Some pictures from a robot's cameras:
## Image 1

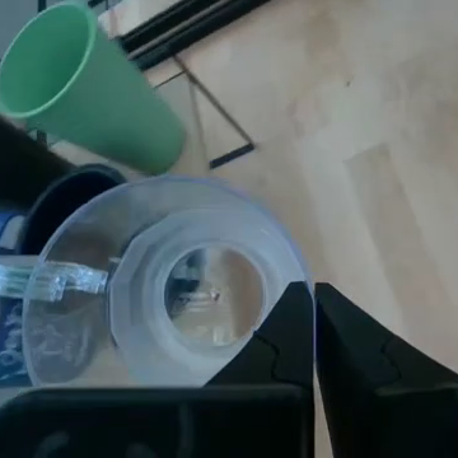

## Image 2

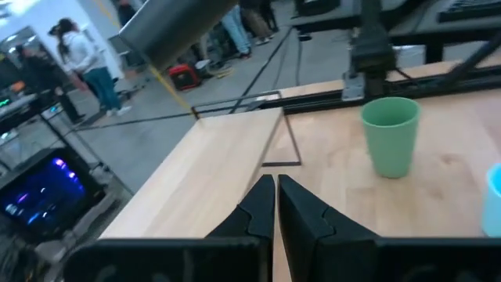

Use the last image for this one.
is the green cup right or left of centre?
Right.
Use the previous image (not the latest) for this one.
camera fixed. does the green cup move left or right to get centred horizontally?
Right.
